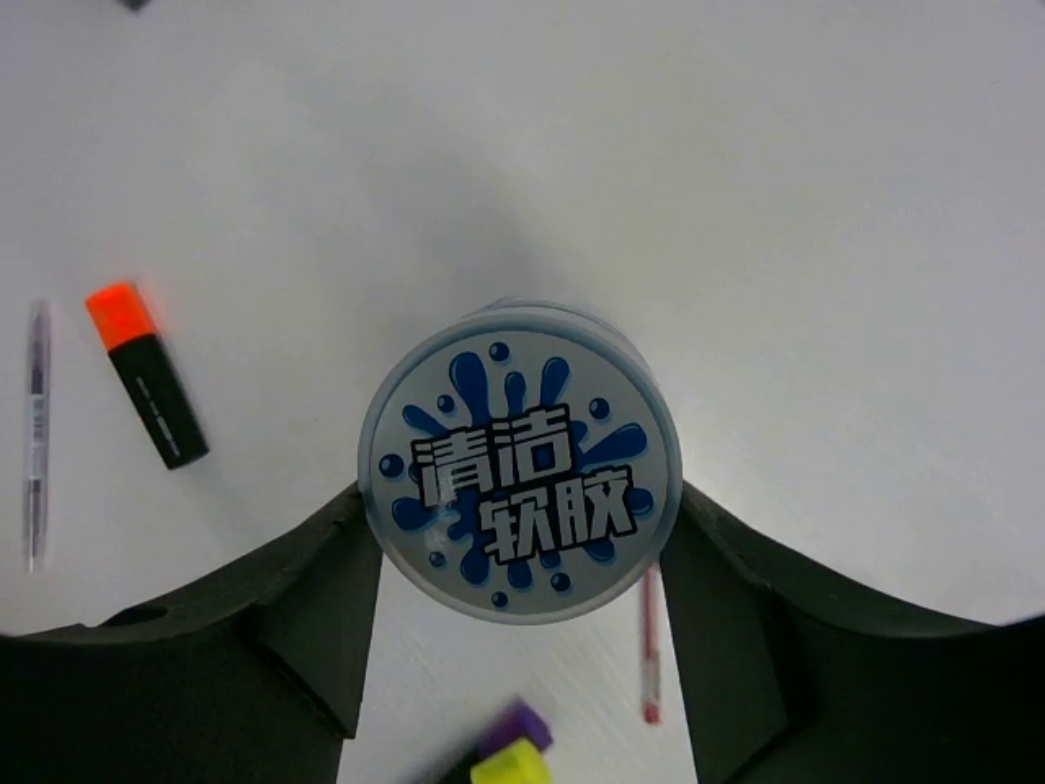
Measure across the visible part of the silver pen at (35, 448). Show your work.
Physical size ≈ 15.4 cm
Edges: (33, 570), (39, 301)
Size in pixels = √((39 - 33)² + (570 - 301)²) = 269 px
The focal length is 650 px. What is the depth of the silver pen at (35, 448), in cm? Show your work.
Depth = focal length · physical size / size in pixels = 650 · 15.4 / 269 = 37.2 cm
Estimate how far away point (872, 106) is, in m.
0.330
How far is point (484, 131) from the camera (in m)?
0.345
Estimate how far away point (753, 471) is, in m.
0.334
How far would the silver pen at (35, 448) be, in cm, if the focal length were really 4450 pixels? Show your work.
Depth = focal length · physical size / size in pixels = 4450 · 15.4 / 269 = 254.8 cm
